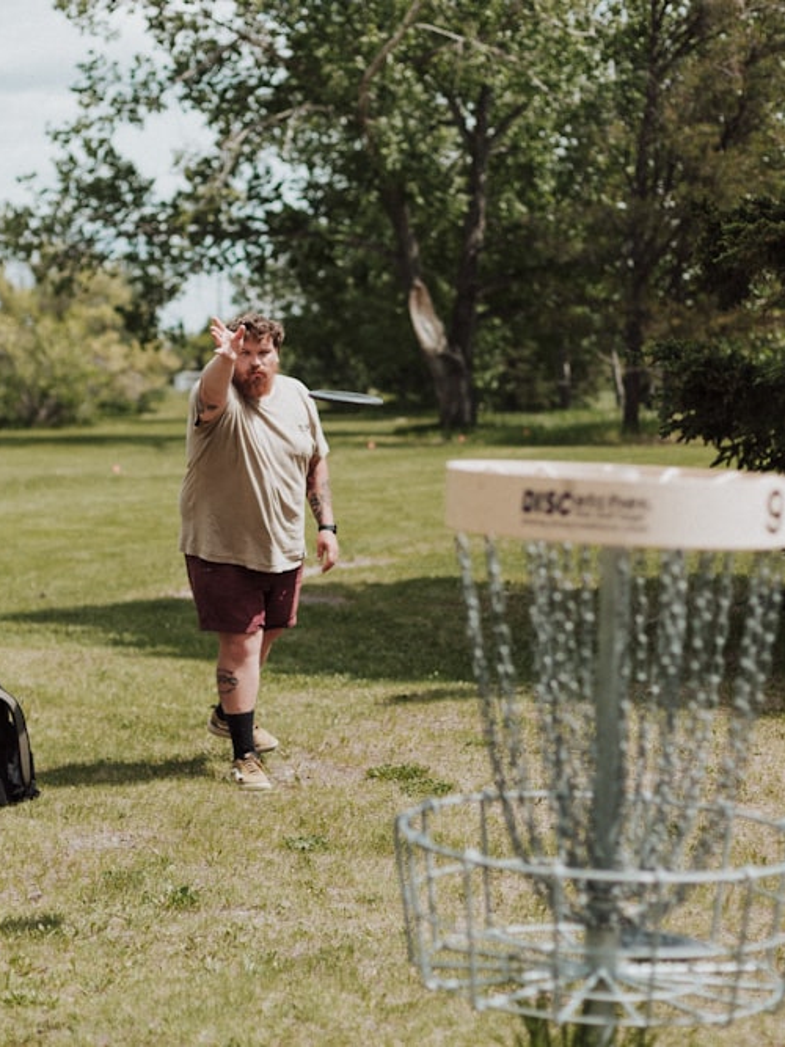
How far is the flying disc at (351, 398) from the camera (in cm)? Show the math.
Opposite edges: (309, 394), (384, 401)
Real size ~ 31.8 cm
Apparent size = sqrt((384 - 309)**2 + (401 - 394)**2) = 75 px
Focal length ~ 1510 px
Distance = focal length * real size / apparent size = 1510 * 31.8 / 75 = 640.2 cm
